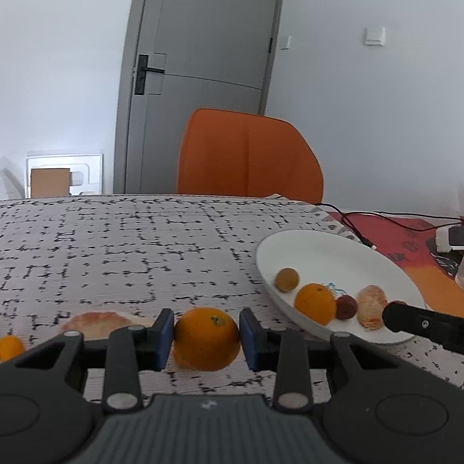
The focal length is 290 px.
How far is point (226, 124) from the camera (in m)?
0.76
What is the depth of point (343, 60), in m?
0.98
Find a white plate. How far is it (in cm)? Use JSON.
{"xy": [333, 261], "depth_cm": 35.3}
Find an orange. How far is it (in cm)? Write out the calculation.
Location: (205, 333)
Edges: (206, 307), (206, 370)
Size in pixels = 370 − 307 = 63 px
Actual size ≈ 3.0 cm
Depth = focal length × actual size / size in pixels = 290 × 3.0 / 63 = 13.8 cm
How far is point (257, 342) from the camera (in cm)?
10.3
